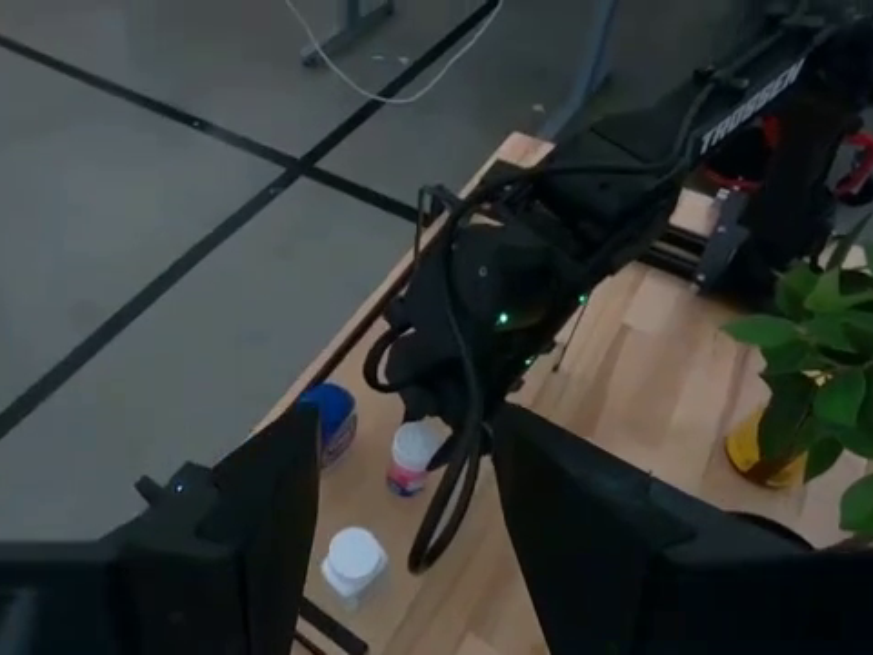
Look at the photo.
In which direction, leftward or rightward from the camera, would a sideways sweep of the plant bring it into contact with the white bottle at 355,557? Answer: Leftward.
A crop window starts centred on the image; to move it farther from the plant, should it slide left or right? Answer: Left.
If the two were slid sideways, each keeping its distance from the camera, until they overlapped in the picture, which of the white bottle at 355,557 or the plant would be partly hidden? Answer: The white bottle.
